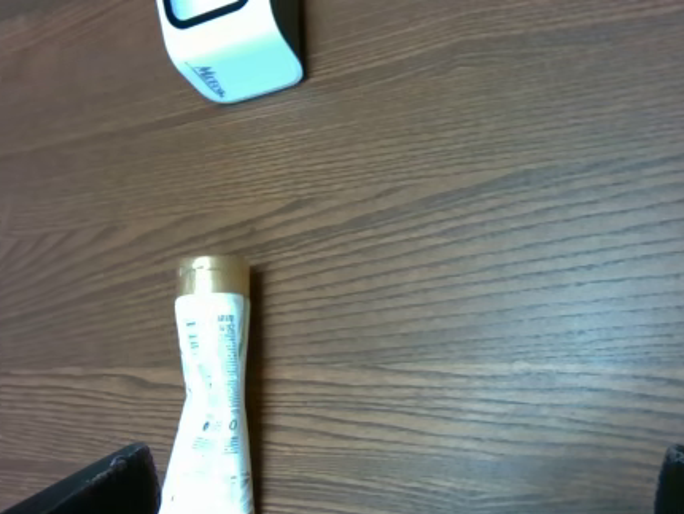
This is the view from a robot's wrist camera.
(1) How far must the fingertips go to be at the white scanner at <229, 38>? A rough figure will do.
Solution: 35 cm, roughly.
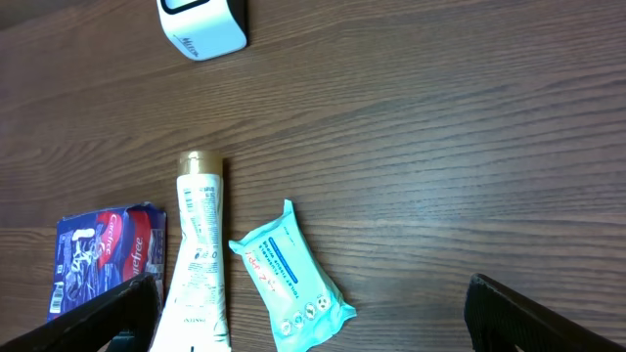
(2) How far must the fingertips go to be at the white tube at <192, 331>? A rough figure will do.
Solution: 27 cm, roughly.
